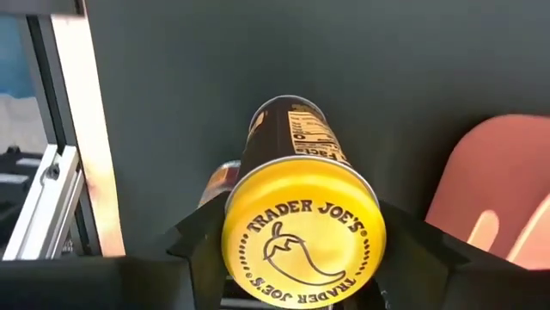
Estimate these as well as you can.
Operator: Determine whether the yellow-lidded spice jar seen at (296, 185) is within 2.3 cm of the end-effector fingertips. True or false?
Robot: false
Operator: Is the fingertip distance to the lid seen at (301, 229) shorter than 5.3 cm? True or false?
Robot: true
